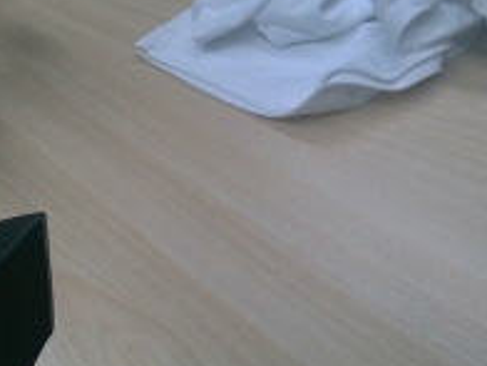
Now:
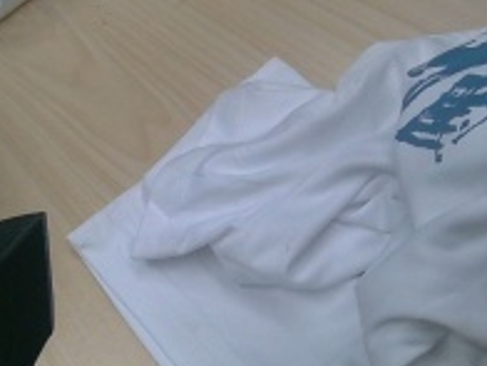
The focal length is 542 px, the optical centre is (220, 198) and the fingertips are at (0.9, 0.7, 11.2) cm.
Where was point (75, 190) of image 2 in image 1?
[133, 28]
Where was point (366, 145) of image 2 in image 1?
out of view
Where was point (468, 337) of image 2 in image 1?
out of view
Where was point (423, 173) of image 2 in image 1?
out of view
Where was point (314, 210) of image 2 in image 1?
out of view
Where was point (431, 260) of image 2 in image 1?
out of view
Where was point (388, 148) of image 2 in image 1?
out of view
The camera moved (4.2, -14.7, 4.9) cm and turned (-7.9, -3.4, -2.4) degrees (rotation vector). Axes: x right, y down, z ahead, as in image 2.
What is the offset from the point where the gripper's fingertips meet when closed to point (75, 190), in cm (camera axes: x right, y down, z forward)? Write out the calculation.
Same point in image 1: (133, 28)
Lens distortion: small
With the camera's turn undone = (133, 28) rotated by (7.9, 3.4, 2.4) degrees = (171, -60)
Disparity in y = -60 - 190 = -250 px
Pixels from centre = -60 - 198 = -258 px
Depth = (focal length × move down - pixels from centre × move ahead) / disparity = (542 × (-14.7) - (-258) × 4.9) / (-250) = (-7967.4 - (-1264.2)) / (-250) = -6703.2 / (-250) = 26.8 cm
Right of the camera = (x - centre x) × depth / focal length = (75 - 220) × 26.8 / 542 = -7.2 cm
Down from the camera = (y - centre y) × depth / focal length = (190 - 198) × 26.8 / 542 = -0.4 cm
From the fingertips = (right, down, depth) - fingertips = (-7.2, -0.4, 26.8) - (0.9, 0.7, 11.2) = (-8.1, -1.1, 15.6) cm
If I closed now, would that point be between the fingertips? no
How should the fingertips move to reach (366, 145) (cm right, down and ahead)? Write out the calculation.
Same point in image 1: out of view, so can't triangulate
Depth by eye ≈ 19.7 cm
Right of the camera = (x - centre x) × depth / focal length = (366 - 220) × 19.7 / 542 = 5.3 cm
Down from the camera = (y - centre y) × depth / focal length = (145 - 198) × 19.7 / 542 = -1.9 cm
From the fingertips = (right, down, depth) - fingertips = (5.3, -1.9, 19.7) - (0.9, 0.7, 11.2) = (4.4, -2.6, 8.5) cm
If I closed now, would that point be between the fingertips? no
